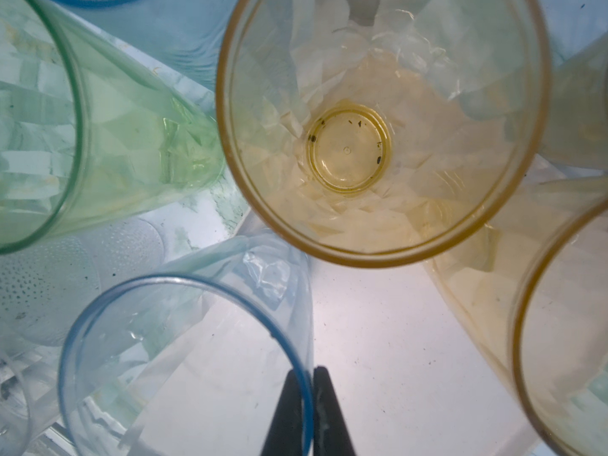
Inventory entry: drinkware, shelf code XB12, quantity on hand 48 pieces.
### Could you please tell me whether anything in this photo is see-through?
Yes, there are see-through items in view.

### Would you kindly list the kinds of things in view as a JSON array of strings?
["amber tumbler", "green tumbler", "blue tumbler", "white surface", "dark gripper tips"]

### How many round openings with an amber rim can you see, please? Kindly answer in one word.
Two

### Estimate how far from the lens the point near <380, 327> is.
Roughly 22.5 cm from the viewpoint.

### Which would the camera see as farther away: the spot at pixel <400, 248> or the point near <50, 283>?
That's the point near <50, 283>.

### Determine the distance from the spot at pixel <369, 131> to the amber tumbler near <380, 121>.
~0.9 cm

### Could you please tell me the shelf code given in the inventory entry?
The shelf code is XB12.

### Distance of the amber tumbler near <380, 121> from the lens?
Approximately 19.8 cm.

